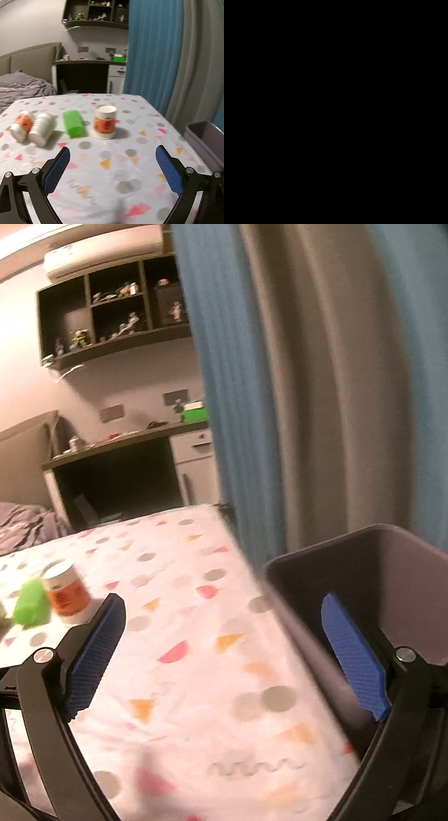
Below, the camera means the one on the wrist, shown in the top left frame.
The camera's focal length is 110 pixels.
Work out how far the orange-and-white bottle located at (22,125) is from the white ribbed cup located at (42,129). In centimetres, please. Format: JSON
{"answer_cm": 7.7}

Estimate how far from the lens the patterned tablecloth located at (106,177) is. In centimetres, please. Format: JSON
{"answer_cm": 20.7}

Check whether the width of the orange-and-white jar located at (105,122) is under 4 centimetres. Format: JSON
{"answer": false}

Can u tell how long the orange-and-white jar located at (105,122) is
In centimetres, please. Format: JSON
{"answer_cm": 9.4}

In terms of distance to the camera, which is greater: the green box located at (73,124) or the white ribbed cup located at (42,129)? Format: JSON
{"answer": "green box"}

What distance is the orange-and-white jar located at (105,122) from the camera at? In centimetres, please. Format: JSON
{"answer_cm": 28.8}

